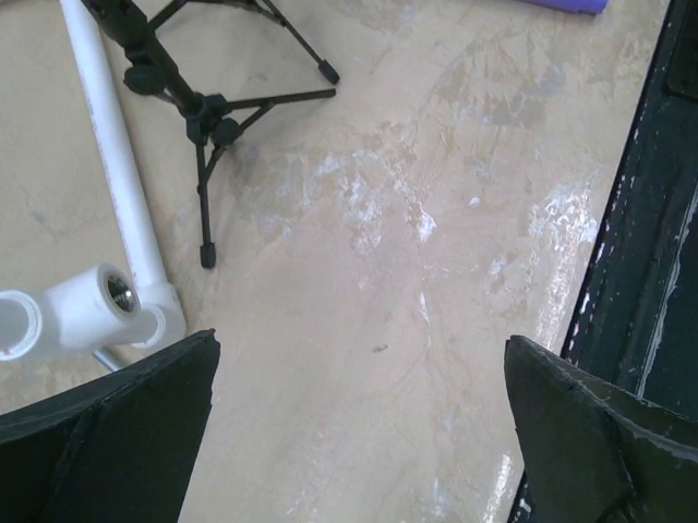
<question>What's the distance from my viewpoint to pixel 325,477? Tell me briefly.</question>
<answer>0.375 m.</answer>
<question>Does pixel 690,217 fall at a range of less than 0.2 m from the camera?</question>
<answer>no</answer>
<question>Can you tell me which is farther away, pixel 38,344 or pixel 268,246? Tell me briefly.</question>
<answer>Pixel 268,246 lies farther out.</answer>
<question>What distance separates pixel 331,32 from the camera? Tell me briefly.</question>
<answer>Estimated at 0.443 m.</answer>
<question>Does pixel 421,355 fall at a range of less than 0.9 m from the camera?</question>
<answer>yes</answer>
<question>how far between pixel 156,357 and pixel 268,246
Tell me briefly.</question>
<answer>About 0.297 m.</answer>
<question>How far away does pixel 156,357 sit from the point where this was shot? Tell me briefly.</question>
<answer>Roughly 0.119 m.</answer>
